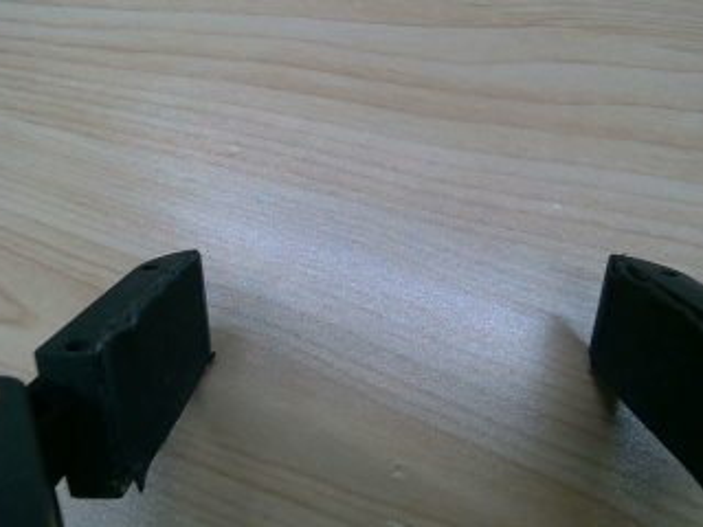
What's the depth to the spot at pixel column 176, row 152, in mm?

125 millimeters

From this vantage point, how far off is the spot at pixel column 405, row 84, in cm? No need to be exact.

13 centimeters

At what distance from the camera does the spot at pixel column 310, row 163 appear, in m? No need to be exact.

0.12 meters

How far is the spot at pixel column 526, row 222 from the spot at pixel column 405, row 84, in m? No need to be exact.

0.05 meters

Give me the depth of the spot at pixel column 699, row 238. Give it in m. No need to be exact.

0.11 meters

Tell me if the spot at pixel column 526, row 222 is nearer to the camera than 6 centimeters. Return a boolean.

False

